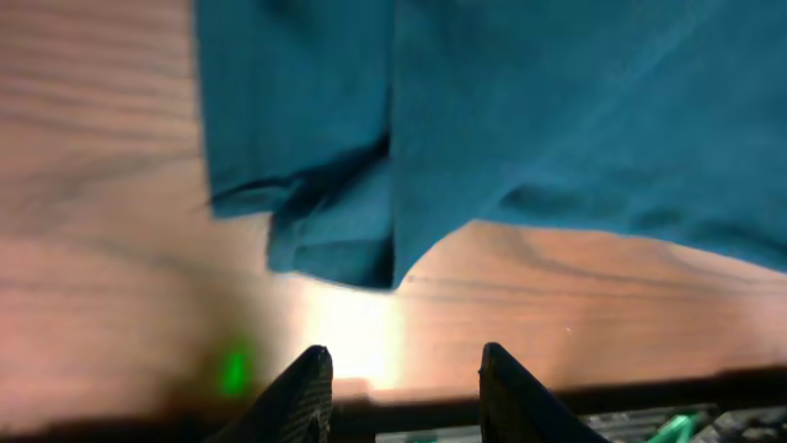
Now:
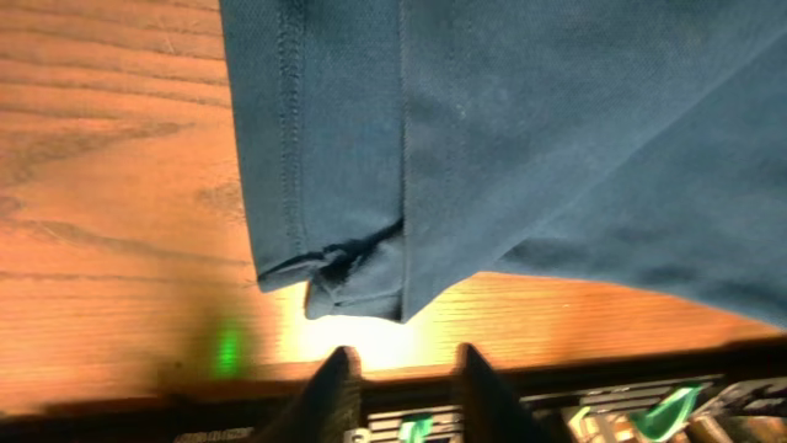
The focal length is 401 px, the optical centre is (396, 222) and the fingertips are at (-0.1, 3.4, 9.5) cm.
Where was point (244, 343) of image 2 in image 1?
[251, 361]
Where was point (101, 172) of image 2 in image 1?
[131, 191]
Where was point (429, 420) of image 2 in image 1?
[435, 441]
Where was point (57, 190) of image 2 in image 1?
[93, 206]
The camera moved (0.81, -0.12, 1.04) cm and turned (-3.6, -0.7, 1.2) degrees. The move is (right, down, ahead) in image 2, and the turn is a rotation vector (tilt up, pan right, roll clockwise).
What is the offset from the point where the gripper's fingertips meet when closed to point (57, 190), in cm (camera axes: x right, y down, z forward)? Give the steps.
In image 1: (93, 206)
Lens distortion: small
With the camera's turn undone = (93, 206) rotated by (3.6, 0.7, -1.2) degrees = (99, 187)
Disparity in x = 99 − 57 = 42 px
Pixels from centre = 99 − 396 = -297 px
Depth = (focal length × move right − pixels from centre × move ahead) / disparity = (401 × 0.81 − (-297) × 1.04) / 42 = (324.81 − (-308.88)) / 42 = 633.69 / 42 = 15.1 cm
Right of the camera ≈ -13.0 cm
Down from the camera ≈ -1.2 cm
Offset = (right, down, depth) − fingertips = (-13.0, -1.2, 15.1) − (-0.1, 3.4, 9.5) = (-12.9, -4.6, 5.6) cm
Between the fingers? no
